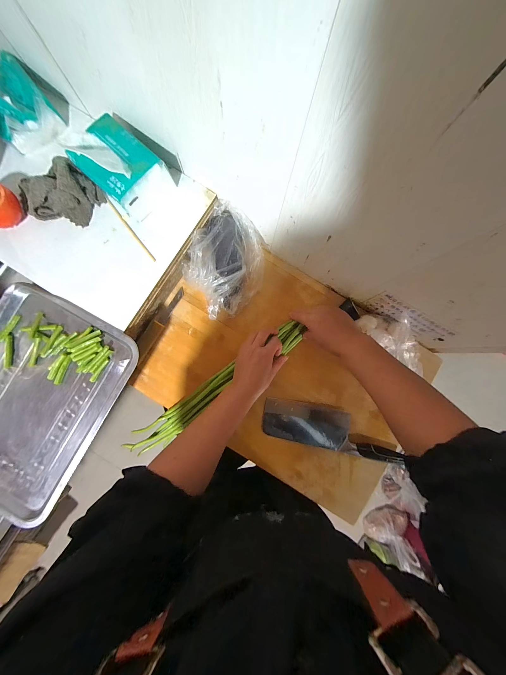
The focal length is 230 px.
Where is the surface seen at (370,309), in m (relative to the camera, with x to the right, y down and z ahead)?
(0.240, -0.057, 0.471)

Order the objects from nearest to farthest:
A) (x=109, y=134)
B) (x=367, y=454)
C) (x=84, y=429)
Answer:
(x=109, y=134), (x=84, y=429), (x=367, y=454)

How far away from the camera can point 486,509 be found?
8.01 inches

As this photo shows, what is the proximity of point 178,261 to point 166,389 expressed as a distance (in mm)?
250

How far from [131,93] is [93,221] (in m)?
0.206

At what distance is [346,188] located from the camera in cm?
25.1

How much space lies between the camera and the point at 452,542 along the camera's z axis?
0.215 meters

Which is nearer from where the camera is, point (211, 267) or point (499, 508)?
point (499, 508)

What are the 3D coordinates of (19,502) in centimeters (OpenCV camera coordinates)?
(-39.3, 27.7, 38.6)

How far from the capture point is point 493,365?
134.2 centimetres

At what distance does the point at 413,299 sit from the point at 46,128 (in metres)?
0.680

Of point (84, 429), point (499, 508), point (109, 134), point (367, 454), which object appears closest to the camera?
point (499, 508)

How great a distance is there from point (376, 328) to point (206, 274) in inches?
13.32

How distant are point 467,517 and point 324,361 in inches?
11.52

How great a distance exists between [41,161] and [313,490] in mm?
799

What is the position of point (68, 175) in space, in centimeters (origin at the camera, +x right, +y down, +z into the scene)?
(-29.1, -25.6, 36.2)

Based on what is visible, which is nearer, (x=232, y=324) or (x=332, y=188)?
(x=332, y=188)

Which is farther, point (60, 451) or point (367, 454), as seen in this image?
point (367, 454)

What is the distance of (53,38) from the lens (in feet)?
1.021

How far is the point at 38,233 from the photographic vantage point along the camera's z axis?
0.386 m

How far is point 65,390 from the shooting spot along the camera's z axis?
39.5 cm

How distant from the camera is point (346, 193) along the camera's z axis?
256mm

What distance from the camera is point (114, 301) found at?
43.1cm
